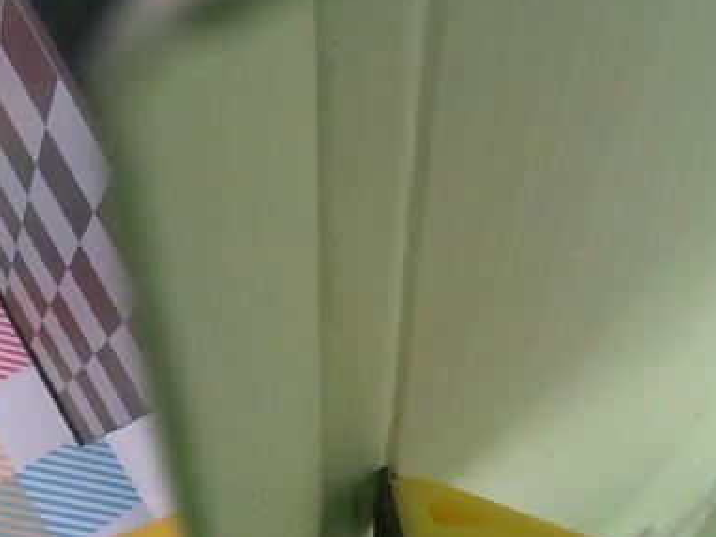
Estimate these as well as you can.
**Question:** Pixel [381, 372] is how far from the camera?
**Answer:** It's 0.08 metres away.

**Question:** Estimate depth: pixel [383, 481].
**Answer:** Its depth is about 0.09 metres.

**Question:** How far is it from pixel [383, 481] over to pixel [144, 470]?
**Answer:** Around 0.57 metres.

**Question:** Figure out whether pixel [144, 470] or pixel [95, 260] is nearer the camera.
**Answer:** Pixel [95, 260], I think.

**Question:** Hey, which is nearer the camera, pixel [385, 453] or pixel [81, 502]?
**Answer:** Pixel [385, 453], by the look of it.

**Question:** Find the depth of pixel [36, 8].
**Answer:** That's 0.24 metres.

